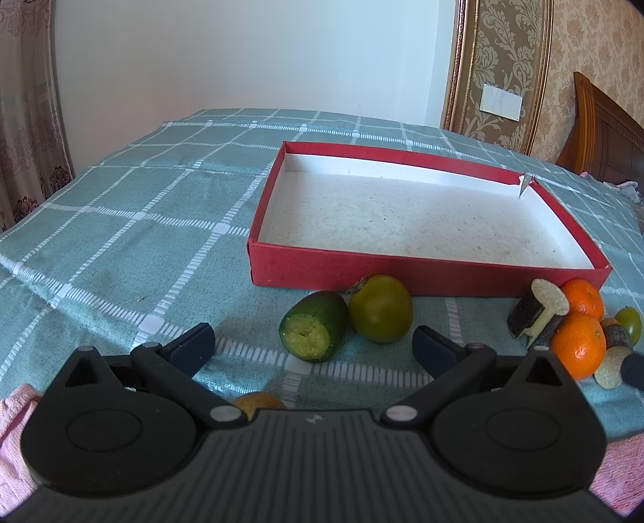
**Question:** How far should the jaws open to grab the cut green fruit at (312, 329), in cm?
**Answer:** Best guess: 3.7 centimetres.

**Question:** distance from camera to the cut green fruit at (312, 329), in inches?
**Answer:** It's 5.4 inches away.

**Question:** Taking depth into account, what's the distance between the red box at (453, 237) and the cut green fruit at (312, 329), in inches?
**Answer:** ~6.6 inches

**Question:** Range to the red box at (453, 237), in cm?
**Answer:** Approximately 24.1 centimetres.

